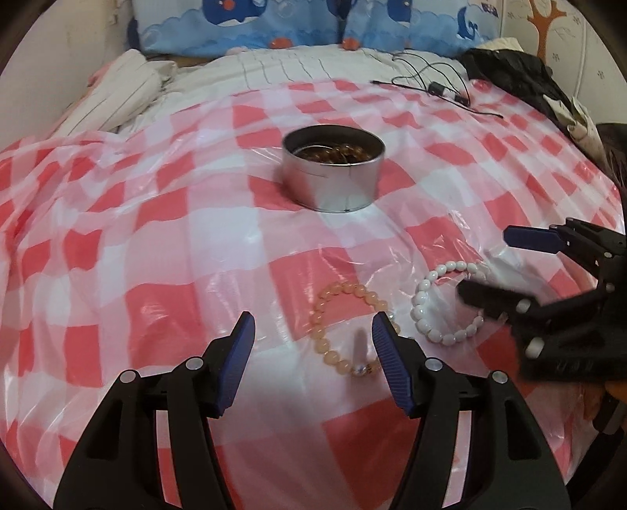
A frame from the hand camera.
### Where along the depth axis is pixel column 396, row 372, counting from the camera? (in cm) Answer in a sentence.
Its depth is about 7.9 cm.

### What is the direct line distance between pixel column 418, row 352 and pixel column 396, row 372? (in cm) Tell me briefly.
1.1 cm

### What's the camera's distance to pixel column 234, row 266? (in cm) Answer in a sentence.
It's roughly 15.6 cm from the lens.

### Using depth, how far is pixel column 299, row 137 from pixel column 427, row 112? (in cm) Tell me briefly.
roughly 28.6 cm

### Along the optical axis, what's the offset from pixel column 365, row 360 to pixel column 299, row 137? (in cm) Answer in a sentence.
My estimate is 10.3 cm.

### Give me the depth of pixel column 427, row 112. (in cm) Tell me briefly.
34.6 cm or so.

